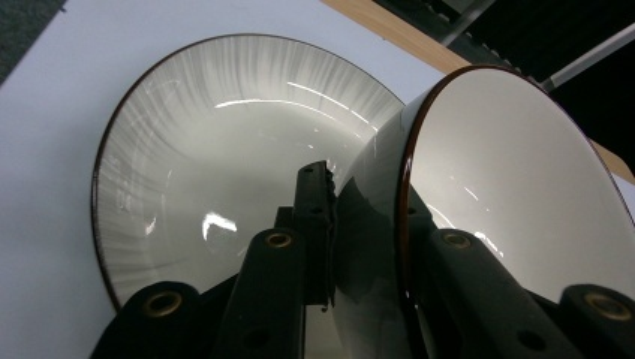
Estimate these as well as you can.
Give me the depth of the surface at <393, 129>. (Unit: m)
0.097

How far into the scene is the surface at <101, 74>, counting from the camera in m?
0.145

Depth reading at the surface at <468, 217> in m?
0.182

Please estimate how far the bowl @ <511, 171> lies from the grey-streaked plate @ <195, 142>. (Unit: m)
0.161

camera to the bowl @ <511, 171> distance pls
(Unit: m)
0.173

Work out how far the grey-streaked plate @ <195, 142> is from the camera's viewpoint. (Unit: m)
0.144

